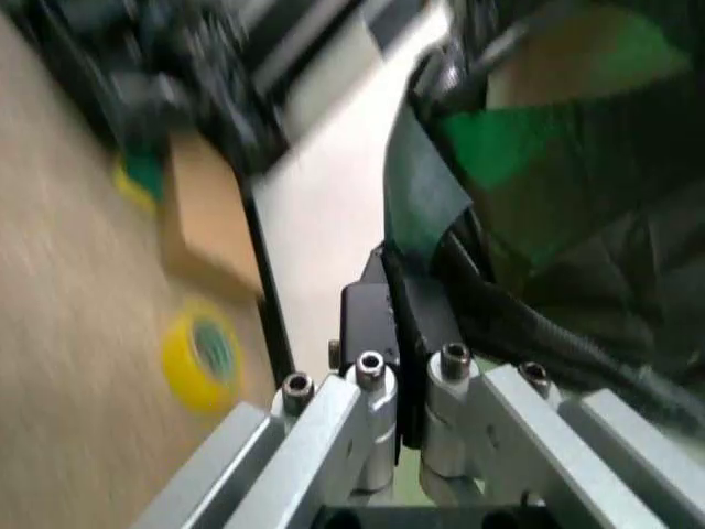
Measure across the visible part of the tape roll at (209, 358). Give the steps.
Real size ≈ 11.7 cm
Edges: (162, 357), (239, 359)
Size in pixels = √((239 - 162)² + (359 - 357)²) = 77 px
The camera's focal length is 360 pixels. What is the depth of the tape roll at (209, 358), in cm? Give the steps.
Distance from the camera = focal length · real size / size in pixels = 360 · 11.7 / 77 = 54.7 cm
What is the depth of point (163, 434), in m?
0.452
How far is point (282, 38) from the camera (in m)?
1.124
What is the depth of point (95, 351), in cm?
42.2
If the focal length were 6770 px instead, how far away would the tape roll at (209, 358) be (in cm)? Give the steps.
Distance from the camera = focal length · real size / size in pixels = 6770 · 11.7 / 77 = 1028.7 cm
